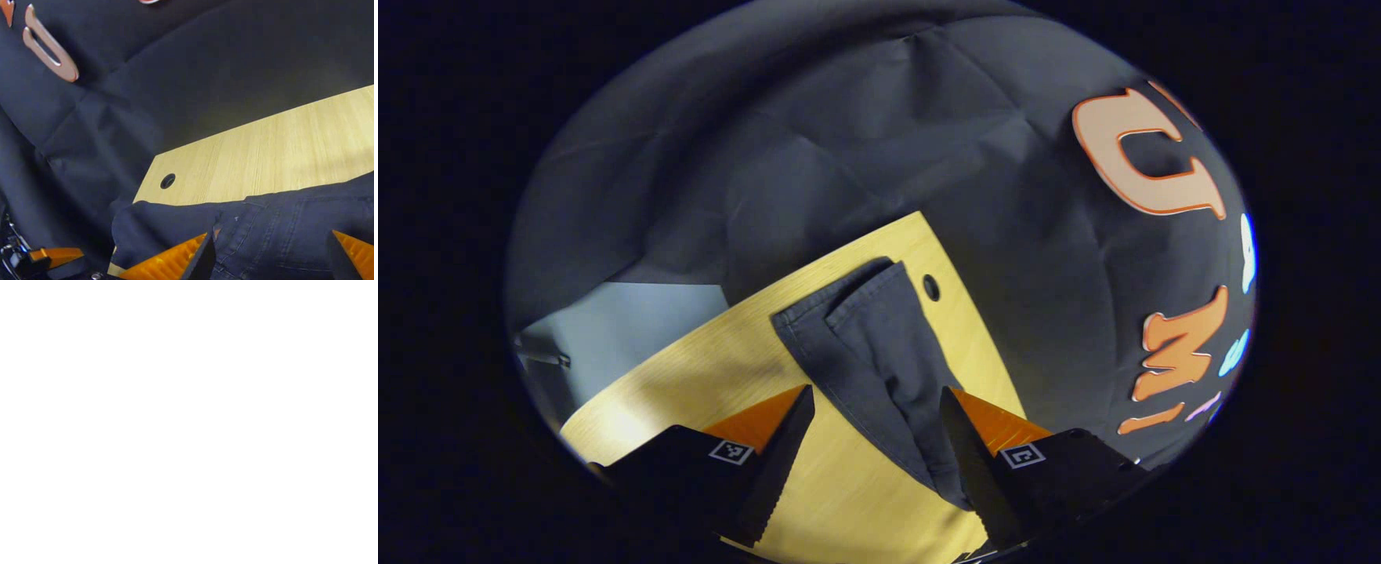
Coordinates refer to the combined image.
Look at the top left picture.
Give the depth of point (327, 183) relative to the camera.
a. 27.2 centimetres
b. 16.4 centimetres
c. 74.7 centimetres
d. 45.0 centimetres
a.

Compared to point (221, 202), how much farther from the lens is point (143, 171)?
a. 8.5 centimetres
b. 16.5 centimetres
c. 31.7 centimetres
c.

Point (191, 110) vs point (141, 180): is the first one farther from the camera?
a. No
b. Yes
a.

